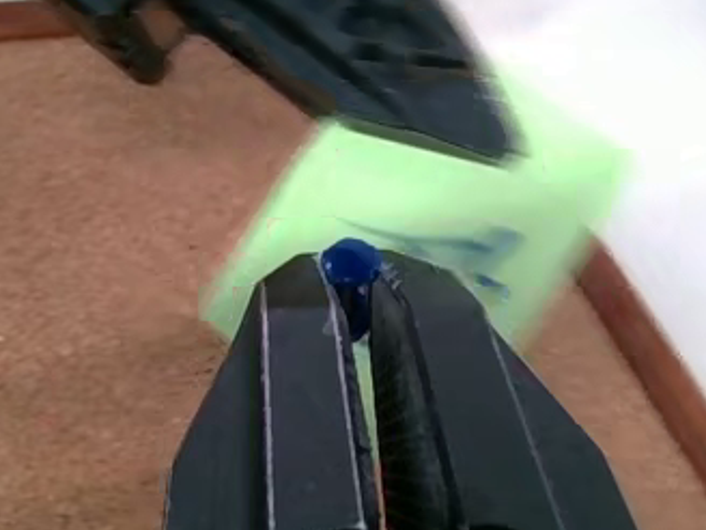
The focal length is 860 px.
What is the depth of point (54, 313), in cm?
23.2
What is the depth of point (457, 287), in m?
0.088
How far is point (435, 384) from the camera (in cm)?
7.3
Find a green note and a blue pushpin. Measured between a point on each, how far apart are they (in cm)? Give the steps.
Green note: pixel (509, 225), depth ≈ 15.5 cm
Blue pushpin: pixel (349, 261), depth ≈ 10.1 cm
Offset across the image ≈ 3.5 cm
Depth offset = 15.5 − 10.1 = 5.4 cm
Total distance = √(offset across the image² + depth offset²) = √(3.5² + 5.4²) = 6.4 cm
